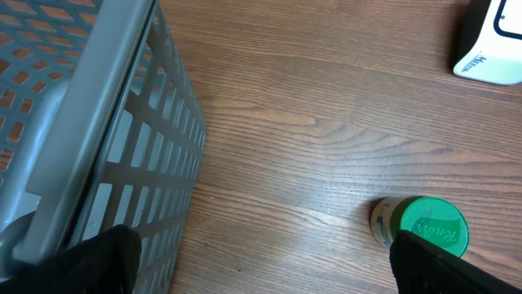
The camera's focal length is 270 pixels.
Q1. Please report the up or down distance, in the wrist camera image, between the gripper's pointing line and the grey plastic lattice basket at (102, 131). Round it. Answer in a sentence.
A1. Viewed through the wrist-mounted camera, the grey plastic lattice basket is displaced vertically from the gripper's boresight by 4 cm up.

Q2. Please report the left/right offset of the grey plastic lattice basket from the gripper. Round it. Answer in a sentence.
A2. For the fingers to line up with the grey plastic lattice basket, the hand should shift 5 cm to the left.

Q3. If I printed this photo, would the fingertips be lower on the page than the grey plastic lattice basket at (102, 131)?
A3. Yes.

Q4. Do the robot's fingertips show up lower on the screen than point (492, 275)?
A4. No.

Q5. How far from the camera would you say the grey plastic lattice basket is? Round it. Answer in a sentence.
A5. Seen from the camera, the grey plastic lattice basket lies at a depth of 8 cm.

